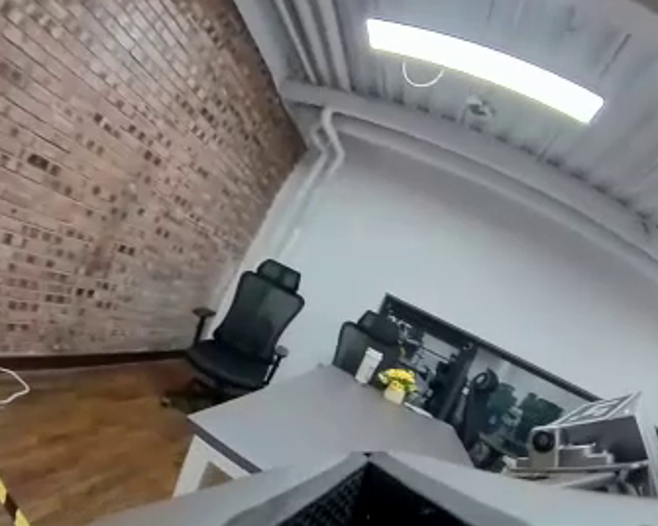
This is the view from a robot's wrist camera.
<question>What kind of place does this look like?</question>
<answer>An office or workroom</answer>
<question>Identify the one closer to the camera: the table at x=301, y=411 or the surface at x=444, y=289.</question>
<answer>The table at x=301, y=411</answer>
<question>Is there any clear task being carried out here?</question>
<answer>No clear task is visible</answer>
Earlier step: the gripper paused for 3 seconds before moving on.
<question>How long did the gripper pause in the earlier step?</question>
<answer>3 seconds</answer>
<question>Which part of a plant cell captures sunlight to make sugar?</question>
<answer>The chloroplast</answer>
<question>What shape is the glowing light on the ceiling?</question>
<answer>It is a long, narrow strip that looks slightly curved in this view.</answer>
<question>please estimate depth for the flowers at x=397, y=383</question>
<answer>1.42 m</answer>
